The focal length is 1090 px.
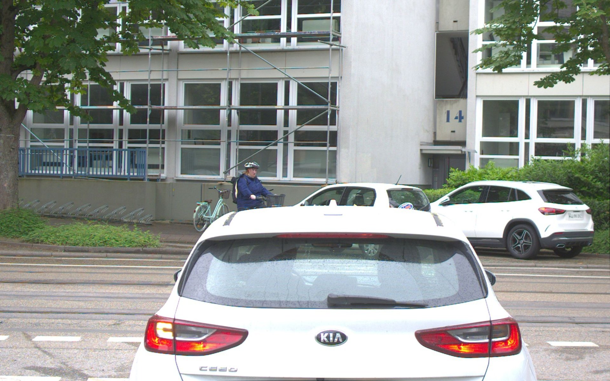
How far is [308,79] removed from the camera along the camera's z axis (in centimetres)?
3070

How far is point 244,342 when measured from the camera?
425 centimetres

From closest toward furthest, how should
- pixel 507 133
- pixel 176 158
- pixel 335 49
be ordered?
pixel 335 49, pixel 176 158, pixel 507 133

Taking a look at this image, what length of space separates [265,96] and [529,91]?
879 cm

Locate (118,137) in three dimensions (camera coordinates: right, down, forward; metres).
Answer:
(-6.44, -1.69, 37.91)

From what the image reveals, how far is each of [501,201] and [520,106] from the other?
18.4 metres

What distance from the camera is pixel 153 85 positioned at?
1406 inches

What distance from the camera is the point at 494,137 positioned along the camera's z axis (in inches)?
1405

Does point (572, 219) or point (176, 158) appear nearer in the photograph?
point (572, 219)

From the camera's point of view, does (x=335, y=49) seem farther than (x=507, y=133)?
No

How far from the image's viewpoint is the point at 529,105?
35.1 metres

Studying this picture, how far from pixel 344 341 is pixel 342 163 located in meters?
26.3

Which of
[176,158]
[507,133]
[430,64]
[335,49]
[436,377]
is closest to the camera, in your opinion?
[436,377]

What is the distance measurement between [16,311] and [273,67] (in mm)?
19922

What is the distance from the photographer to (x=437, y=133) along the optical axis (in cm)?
3661

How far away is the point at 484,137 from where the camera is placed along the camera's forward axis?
35.8 meters

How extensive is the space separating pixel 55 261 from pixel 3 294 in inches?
206

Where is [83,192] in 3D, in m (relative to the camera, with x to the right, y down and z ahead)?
(-6.39, 0.17, 31.75)

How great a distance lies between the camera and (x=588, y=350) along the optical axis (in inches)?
407

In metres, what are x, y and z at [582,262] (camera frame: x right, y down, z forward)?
(5.49, 1.47, 21.36)

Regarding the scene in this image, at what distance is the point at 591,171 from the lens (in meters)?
29.0

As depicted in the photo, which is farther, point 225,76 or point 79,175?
point 79,175

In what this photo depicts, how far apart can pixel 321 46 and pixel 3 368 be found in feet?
73.6
